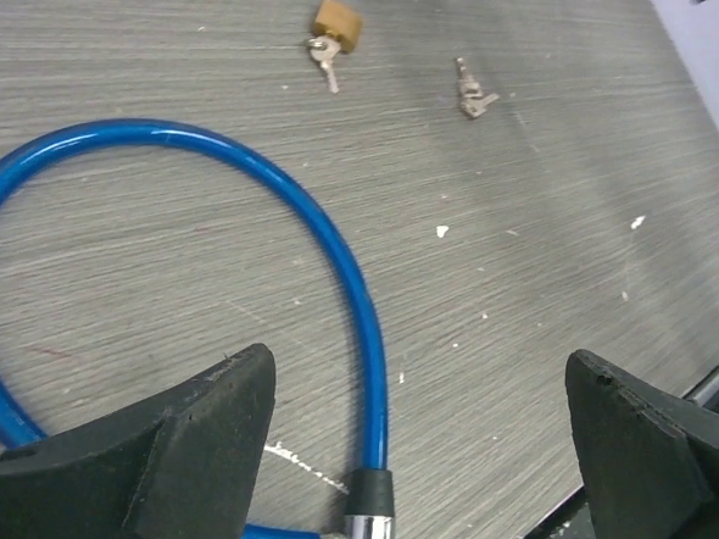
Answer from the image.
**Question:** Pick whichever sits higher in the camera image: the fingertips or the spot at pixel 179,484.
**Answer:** the fingertips

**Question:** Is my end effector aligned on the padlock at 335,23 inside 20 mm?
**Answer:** no

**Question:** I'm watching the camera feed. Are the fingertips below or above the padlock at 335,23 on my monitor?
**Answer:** below

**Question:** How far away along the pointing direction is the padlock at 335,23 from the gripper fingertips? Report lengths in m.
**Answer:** 0.27 m

